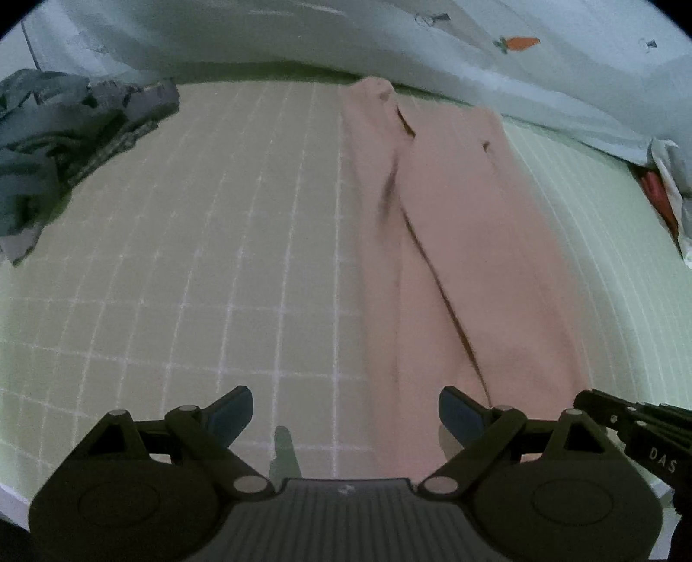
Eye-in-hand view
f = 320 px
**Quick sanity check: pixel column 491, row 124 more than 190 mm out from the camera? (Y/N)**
Y.

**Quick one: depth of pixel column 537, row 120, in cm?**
42.4 cm, roughly.

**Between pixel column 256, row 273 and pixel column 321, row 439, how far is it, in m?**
Around 0.127 m.

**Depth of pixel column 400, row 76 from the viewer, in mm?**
It's roughly 390 mm from the lens.

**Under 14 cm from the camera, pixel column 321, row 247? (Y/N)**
N.

